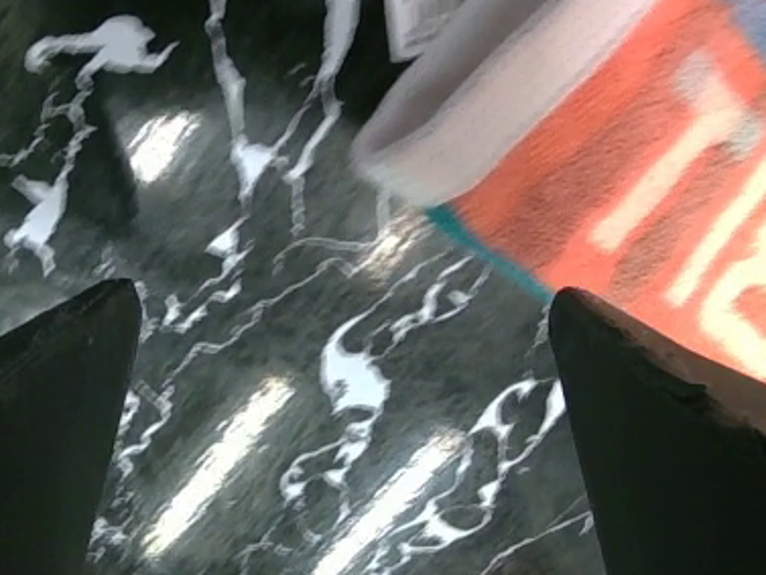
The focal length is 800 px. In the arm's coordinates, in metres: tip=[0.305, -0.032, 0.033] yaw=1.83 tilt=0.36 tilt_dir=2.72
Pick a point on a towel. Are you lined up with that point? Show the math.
Towel: at (710, 106)
Where the gripper would land: (318, 231)
Offset right in the image: about 0.074 m
Offset up in the image: about 0.031 m
Image right, in the arm's axes = (cos(yaw), sin(yaw)) = (cos(1.83), sin(1.83)) = (-0.256, 0.967)
Image up, in the arm's axes = (-sin(yaw), cos(yaw)) = (-0.967, -0.256)
Move = offset right * image right + offset up * image up = 0.074 * (-0.256, 0.967) + 0.031 * (-0.967, -0.256) = (-0.049, 0.064) m
New position = tip + move = (0.305, -0.032) + (-0.049, 0.064) = (0.256, 0.032) m
Distance to move = sqrt((-0.049)^2 + 0.064^2) = 0.081 m
Lined up (within 0.02 m)? 0.081 >= 0.02, so no
